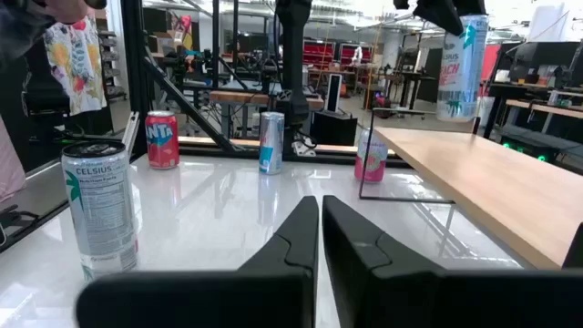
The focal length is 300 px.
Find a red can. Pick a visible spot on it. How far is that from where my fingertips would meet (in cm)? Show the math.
Where the fingertips would meet: pixel (319, 213), depth ≈ 10.9 cm
Red can: pixel (160, 119), depth ≈ 61.8 cm
Ahead = object depth − fingertip depth = 61.8 − 10.9 = 50.9 cm
Right of the fingertips ≈ -28.3 cm
Down from the fingertips ≈ -10.9 cm
Distance = √(ahead² + right² + down²) = √(50.9² + (-28.3)² + (-10.9)²) = 59.2 cm
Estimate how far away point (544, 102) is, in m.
3.151
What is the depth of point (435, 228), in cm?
50.3
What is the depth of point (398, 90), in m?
4.593
